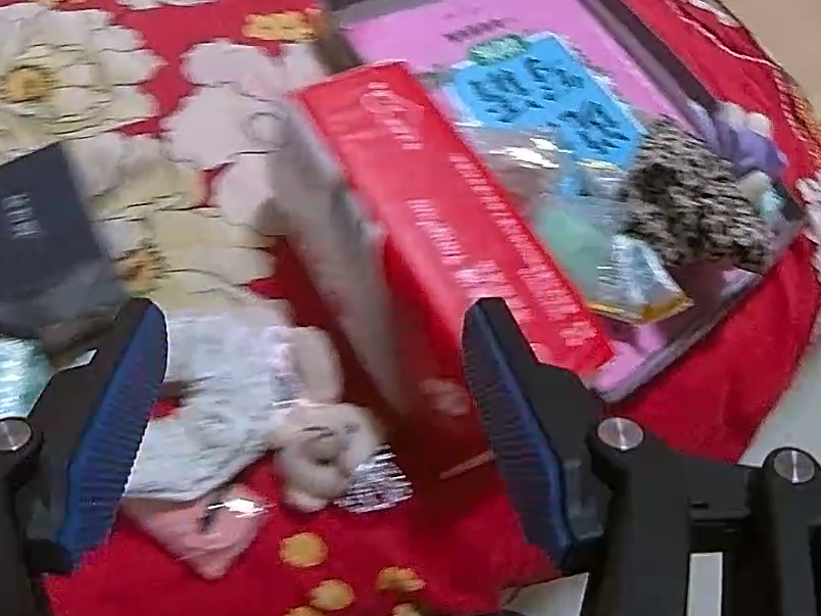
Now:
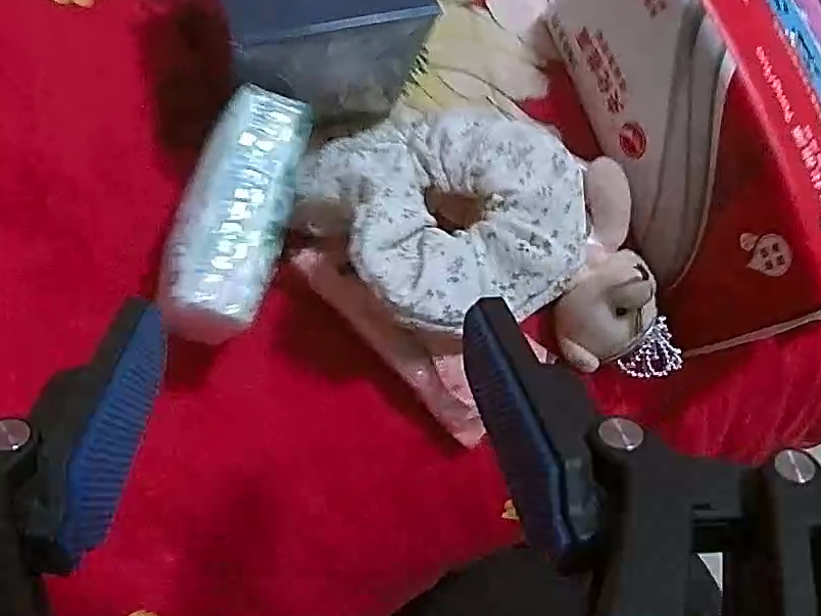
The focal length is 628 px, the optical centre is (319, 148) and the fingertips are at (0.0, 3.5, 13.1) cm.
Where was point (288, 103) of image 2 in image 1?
[20, 344]
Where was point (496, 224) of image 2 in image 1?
[190, 408]
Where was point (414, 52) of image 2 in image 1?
[146, 268]
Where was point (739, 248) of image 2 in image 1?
[426, 393]
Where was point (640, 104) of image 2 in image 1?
[334, 272]
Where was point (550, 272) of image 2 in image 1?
[235, 441]
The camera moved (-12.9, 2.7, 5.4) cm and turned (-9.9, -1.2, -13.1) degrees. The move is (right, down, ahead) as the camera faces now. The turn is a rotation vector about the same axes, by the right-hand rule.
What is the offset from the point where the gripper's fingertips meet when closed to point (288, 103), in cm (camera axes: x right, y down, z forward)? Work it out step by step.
Same point in image 1: (20, 344)
Lens distortion: too large to triangulate
Estimated depth ≈ 20.1 cm
Right of the camera = (x − centre x) × depth ÷ focal length = (288 − 319) × 20.1 ÷ 628 = -1.0 cm
Down from the camera = (y − centre y) × depth ÷ focal length = (103 − 148) × 20.1 ÷ 628 = -1.4 cm
From the fingertips = (right, down, depth) − fingertips = (-1.0, -1.4, 20.1) − (0.0, 3.5, 13.1) = (-1.0, -4.9, 7.0) cm
Between the fingers? no
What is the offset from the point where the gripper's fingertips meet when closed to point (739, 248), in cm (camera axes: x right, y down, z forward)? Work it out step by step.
Same point in image 1: (426, 393)
Lens distortion: too large to triangulate
Estimated depth ≈ 19.8 cm
Right of the camera ≈ 16.0 cm
Down from the camera ≈ 3.8 cm
From the fingertips = (right, down, depth) − fingertips = (16.0, 3.8, 19.8) − (0.0, 3.5, 13.1) = (16.0, 0.3, 6.7) cm
Between the fingers? no
